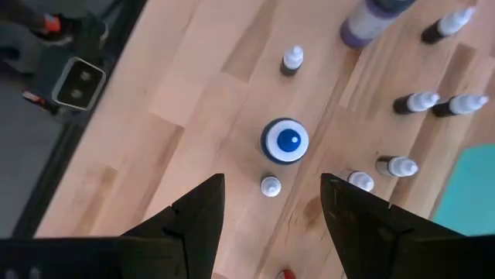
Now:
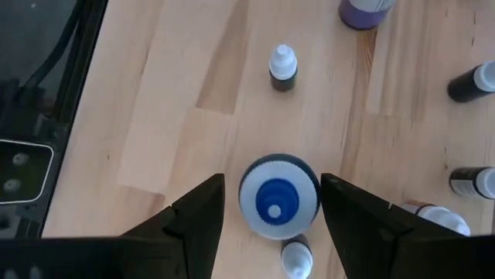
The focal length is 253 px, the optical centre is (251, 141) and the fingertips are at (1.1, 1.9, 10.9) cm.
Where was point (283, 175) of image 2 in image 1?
[293, 128]
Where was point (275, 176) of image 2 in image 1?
[289, 127]
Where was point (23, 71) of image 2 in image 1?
[94, 7]
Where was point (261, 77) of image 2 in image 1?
[272, 60]
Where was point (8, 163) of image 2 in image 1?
[76, 77]
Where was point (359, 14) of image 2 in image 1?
[353, 36]
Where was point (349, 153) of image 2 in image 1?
[320, 130]
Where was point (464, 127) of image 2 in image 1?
[395, 130]
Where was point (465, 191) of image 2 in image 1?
[382, 168]
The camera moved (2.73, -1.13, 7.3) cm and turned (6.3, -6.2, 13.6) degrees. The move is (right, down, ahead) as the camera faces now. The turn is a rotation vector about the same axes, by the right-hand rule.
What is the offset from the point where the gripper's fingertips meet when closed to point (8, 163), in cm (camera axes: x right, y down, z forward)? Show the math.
Same point in image 1: (76, 77)
Lens distortion: small
Corrected for the turn = (76, 77) rotated by (-6.3, 6.2, -13.6) degrees = (109, 145)
Disparity in x = 109 - 8 = 101 px
Pixels from centre = 109 - 251 = -142 px
Depth = (focal length * move right - pixels from centre * move ahead) / disparity = (253 * 2.73 - (-142) * 7.3) / 101 = (690.69 - (-1036.6)) / 101 = 1727.29 / 101 = 17.1 cm
Right of the camera ~ -16.7 cm
Down from the camera ~ 1.5 cm
Offset = (right, down, depth) - fingertips = (-16.7, 1.5, 17.1) - (1.1, 1.9, 10.9) = (-17.8, -0.4, 6.2) cm
Between the fingers? no
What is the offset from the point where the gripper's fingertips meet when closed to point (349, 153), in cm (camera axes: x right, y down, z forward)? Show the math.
Same point in image 1: (320, 130)
Lens distortion: small
Corrected for the turn = (320, 130) rotated by (-6.3, 6.2, -13.6) degrees = (349, 138)
Disparity in y = 138 - 153 = -15 px
Pixels from centre = 138 - 141 = -3 px
Depth = (focal length * move down - pixels from centre * move ahead) / disparity = (253 * (-1.13) - (-3) * 7.3) / (-15) = (-285.89 - (-21.9)) / (-15) = -263.99 / (-15) = 17.6 cm
Right of the camera = (x - centre x) * depth / focal length = (349 - 251) * 17.6 / 253 = 6.8 cm
Down from the camera = (y - centre y) * depth / focal length = (153 - 141) * 17.6 / 253 = 0.8 cm
Offset = (right, down, depth) - fingertips = (6.8, 0.8, 17.6) - (1.1, 1.9, 10.9) = (5.7, -1.1, 6.7) cm
Between the fingers? no
